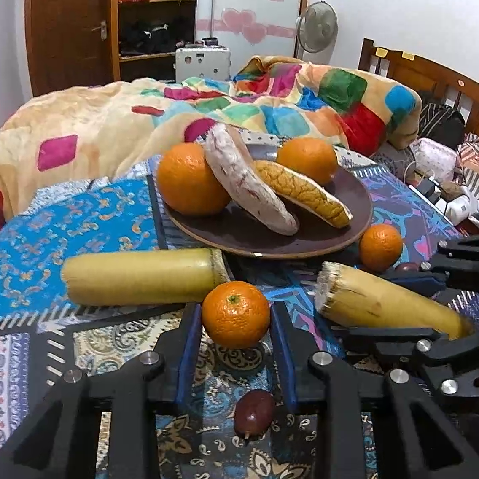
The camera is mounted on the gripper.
- From a fixed spot the same distance from both, which of the dark round fruit near x=253, y=415 or the long yellow roll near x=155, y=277 would need more zoom to fill the frame?
(A) the dark round fruit (B) the long yellow roll
- A
- To drag a cursor across this photo from the long yellow roll to the dark round fruit near x=253, y=415, which way would you move the mouse, right or left?
(A) right (B) left
- A
- Suppose the length of the dark round fruit near x=253, y=415 minus the length of the long yellow roll came out above zero. Must something have gone wrong?
(A) yes (B) no
- A
- If something were placed exactly halfway between the dark round fruit near x=253, y=415 and the long yellow roll, would it appear to the right of the dark round fruit near x=253, y=415?
(A) no (B) yes
- A
